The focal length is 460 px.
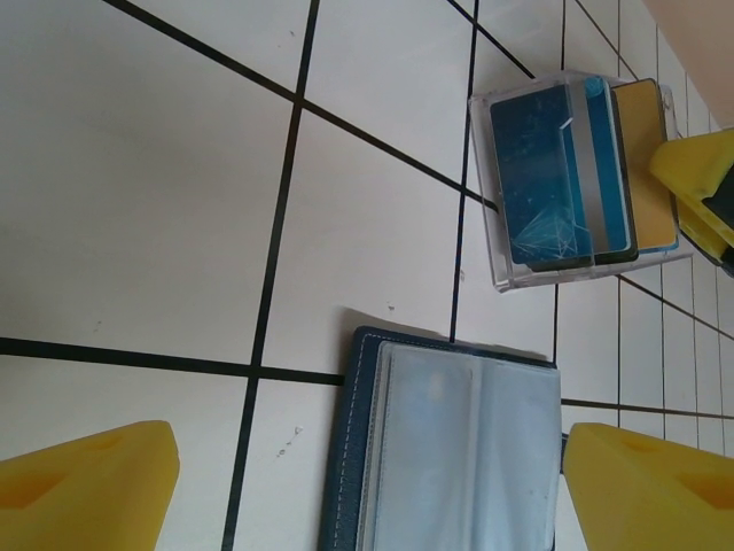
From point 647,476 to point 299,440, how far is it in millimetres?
115

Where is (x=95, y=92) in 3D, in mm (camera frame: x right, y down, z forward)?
(-75, -52, 125)

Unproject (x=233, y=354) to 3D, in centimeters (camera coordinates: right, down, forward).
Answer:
(-4.2, 2.4, 14.5)

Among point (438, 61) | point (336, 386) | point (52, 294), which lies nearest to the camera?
point (52, 294)

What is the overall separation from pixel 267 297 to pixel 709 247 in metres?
0.235

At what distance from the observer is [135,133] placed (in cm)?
13.1

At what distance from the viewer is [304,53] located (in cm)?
17.3

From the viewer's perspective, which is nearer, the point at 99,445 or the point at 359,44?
the point at 99,445

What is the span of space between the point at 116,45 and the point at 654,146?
0.782 feet

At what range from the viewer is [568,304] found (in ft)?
0.971

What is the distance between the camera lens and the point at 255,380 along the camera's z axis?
149mm

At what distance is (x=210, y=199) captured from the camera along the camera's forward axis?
0.144 m

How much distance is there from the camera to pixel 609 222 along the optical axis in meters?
0.216

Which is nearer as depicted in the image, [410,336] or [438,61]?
[410,336]

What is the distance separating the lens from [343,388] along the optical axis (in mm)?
172

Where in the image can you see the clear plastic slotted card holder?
(493, 219)

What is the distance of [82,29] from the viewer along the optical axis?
12.4 centimetres

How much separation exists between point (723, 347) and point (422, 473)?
1.830ft
